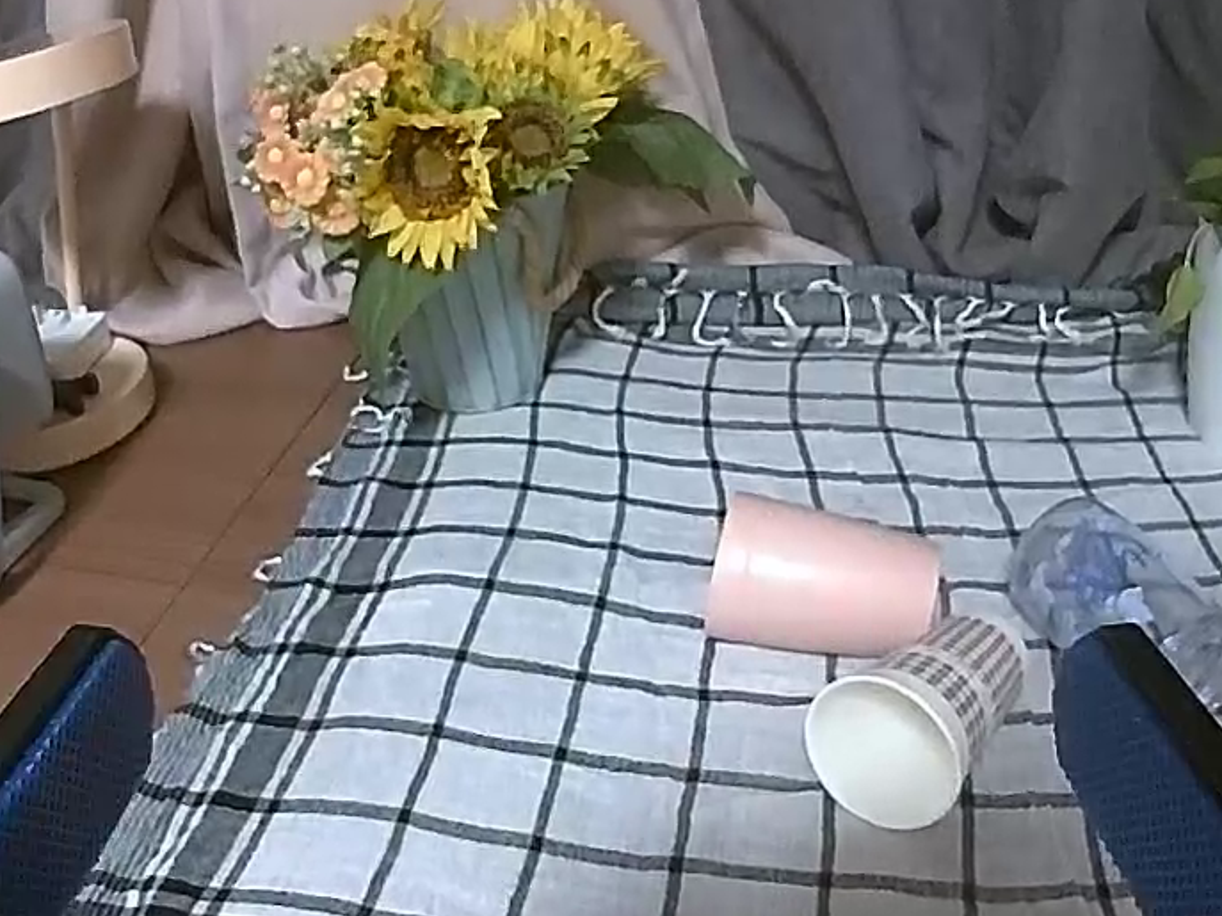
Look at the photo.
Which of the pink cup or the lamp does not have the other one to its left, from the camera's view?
the lamp
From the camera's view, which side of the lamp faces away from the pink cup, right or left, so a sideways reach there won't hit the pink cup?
left
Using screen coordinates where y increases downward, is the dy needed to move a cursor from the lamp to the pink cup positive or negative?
positive
